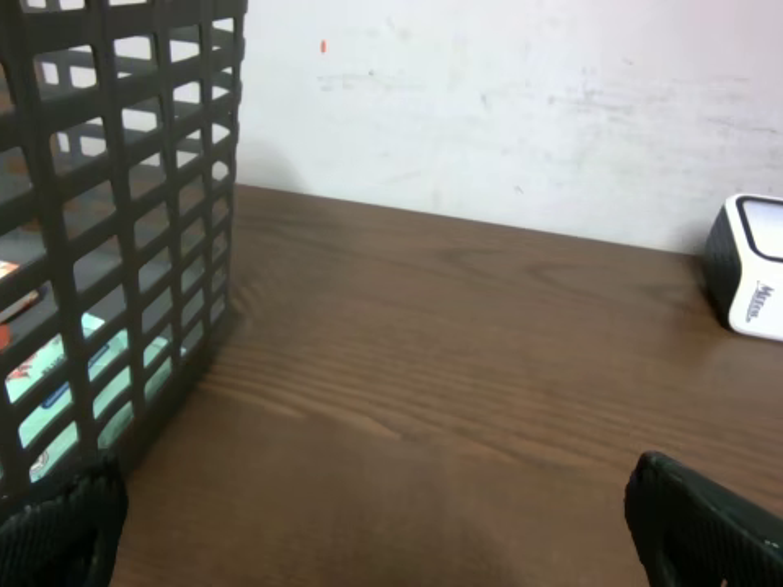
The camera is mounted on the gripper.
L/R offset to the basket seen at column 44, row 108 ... 94mm left.
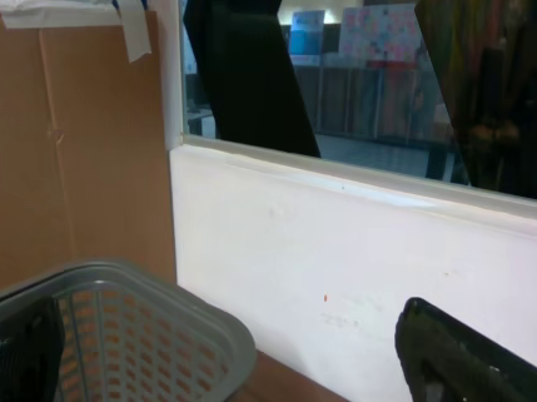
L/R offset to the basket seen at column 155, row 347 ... 88mm left.
